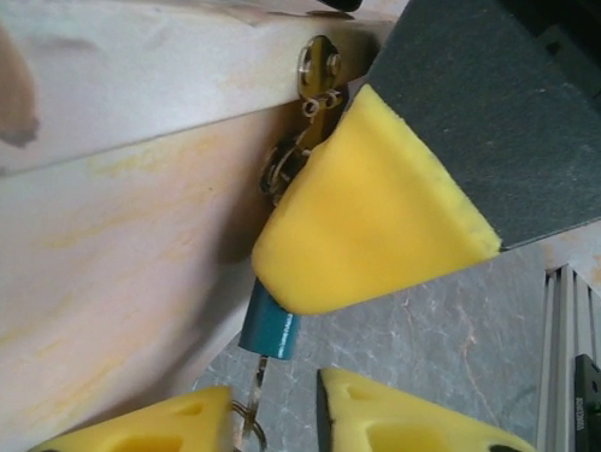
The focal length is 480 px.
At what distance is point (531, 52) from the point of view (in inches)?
3.35

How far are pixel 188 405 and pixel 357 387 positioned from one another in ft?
0.09

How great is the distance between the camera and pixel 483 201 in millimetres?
80

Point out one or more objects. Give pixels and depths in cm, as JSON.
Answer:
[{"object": "pink tin", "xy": [69, 230], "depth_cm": 5.1}]

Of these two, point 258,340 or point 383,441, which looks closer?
point 383,441

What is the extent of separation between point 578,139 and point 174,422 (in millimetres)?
81

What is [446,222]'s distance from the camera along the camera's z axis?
0.259 ft

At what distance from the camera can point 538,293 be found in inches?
22.13

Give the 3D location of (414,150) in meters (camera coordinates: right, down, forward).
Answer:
(0.019, -0.013, 0.080)

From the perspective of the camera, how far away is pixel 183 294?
86 mm

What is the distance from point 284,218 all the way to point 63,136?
1.77 inches

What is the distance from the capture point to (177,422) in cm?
7.1

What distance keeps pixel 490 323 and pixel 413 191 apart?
0.40 m

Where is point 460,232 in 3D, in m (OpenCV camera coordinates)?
(0.026, 0.001, 0.079)

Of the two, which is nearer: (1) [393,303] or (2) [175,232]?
(2) [175,232]

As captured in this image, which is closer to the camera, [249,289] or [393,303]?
[249,289]

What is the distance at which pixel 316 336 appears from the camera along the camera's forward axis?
0.936 feet

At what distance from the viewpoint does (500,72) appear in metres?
0.08
